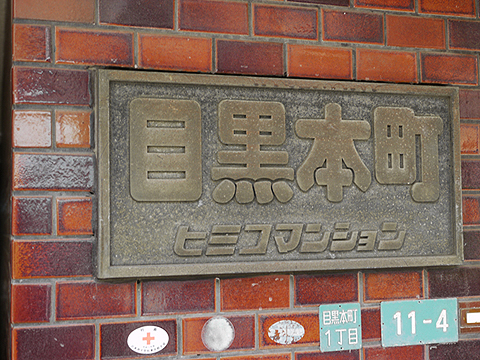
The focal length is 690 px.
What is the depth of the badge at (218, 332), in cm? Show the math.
Edges: (218, 316), (218, 351)
Physical size ≈ 4.4 cm
Apparent size = 351 - 316 = 35 px
Depth = focal length × physical size / apparent size = 690 × 4.4 / 35 = 86.7 cm
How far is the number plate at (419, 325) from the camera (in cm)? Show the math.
Edges: (380, 324), (458, 320)
Physical size ≈ 10.6 cm
Apparent size = √((458 - 380)² + (324 - 320)²) = 78 px
Depth = focal length × physical size / apparent size = 690 × 10.6 / 78 = 93.8 cm
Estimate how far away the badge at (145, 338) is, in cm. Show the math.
Edges: (126, 340), (169, 340)
Physical size ≈ 5.1 cm
Apparent size = 169 - 126 = 43 px
Depth = focal length × physical size / apparent size = 690 × 5.1 / 43 = 81.8 cm
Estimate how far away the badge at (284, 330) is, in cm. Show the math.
Edges: (267, 332), (304, 332)
Physical size ≈ 4.8 cm
Apparent size = 304 - 267 = 37 px
Depth = focal length × physical size / apparent size = 690 × 4.8 / 37 = 89.5 cm
